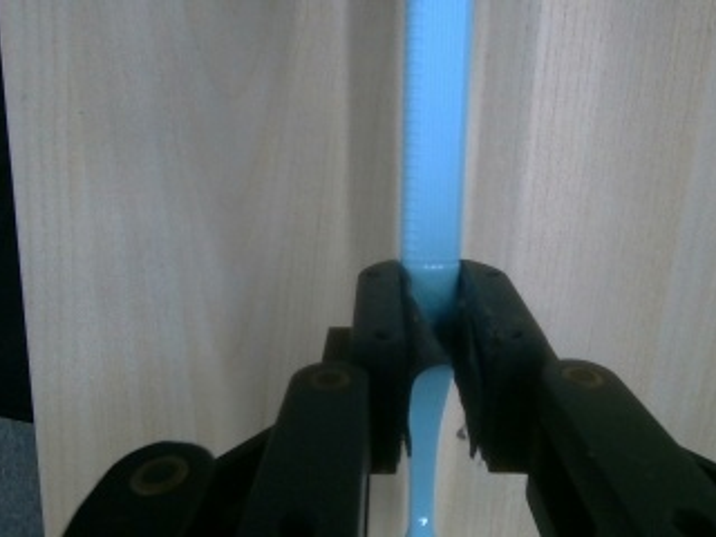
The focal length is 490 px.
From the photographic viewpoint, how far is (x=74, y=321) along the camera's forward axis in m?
0.156

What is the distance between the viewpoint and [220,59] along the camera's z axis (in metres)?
0.133

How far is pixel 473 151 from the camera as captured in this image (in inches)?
5.34

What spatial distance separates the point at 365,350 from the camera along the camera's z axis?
6.8cm

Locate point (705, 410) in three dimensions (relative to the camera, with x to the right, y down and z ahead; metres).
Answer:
(0.115, 0.047, 0.154)

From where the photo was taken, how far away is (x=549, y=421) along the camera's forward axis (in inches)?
2.41

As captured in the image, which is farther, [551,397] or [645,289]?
[645,289]

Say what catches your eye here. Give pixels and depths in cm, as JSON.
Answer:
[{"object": "ribbed handle", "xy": [435, 135], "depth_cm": 8.4}]

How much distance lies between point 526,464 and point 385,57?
10.6 centimetres

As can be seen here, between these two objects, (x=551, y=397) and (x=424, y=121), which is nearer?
(x=551, y=397)

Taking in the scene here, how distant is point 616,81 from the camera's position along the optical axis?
5.06 inches

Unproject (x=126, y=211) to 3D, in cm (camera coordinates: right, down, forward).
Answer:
(-6.7, -1.7, 14.6)

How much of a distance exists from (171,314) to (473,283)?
0.104 meters

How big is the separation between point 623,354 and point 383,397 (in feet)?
0.377

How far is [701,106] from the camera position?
0.423 feet

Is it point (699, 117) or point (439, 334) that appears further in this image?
point (699, 117)

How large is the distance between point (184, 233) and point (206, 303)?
2.2 cm

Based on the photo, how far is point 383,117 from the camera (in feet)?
0.441
